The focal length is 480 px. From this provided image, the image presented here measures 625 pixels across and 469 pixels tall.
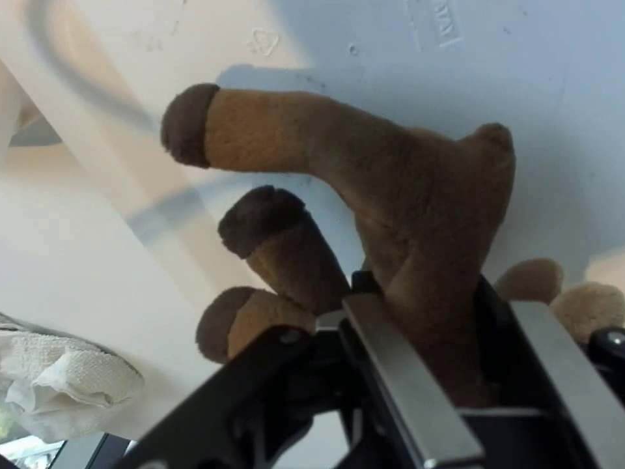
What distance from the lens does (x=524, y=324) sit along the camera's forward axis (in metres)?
0.12

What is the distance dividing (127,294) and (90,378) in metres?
0.12

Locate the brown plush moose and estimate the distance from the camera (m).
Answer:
[408,175], 0.124 m

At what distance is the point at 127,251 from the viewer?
447 mm

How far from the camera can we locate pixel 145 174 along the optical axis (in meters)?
0.22

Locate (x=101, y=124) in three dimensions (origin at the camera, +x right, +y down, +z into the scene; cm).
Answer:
(-9.0, -4.7, 20.8)

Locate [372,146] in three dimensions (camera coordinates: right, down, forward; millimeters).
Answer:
(16, -23, 124)

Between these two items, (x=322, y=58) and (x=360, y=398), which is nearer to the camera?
(x=360, y=398)

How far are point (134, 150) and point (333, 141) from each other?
122 millimetres

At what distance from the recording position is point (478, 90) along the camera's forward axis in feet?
0.57

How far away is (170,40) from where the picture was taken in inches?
7.28

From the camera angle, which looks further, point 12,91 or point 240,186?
point 12,91

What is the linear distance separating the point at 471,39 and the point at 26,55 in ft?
0.56

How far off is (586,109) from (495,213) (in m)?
0.08

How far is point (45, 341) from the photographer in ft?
1.82

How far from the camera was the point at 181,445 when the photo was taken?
0.264 feet

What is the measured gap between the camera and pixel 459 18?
0.524ft

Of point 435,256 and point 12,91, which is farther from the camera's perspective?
point 12,91
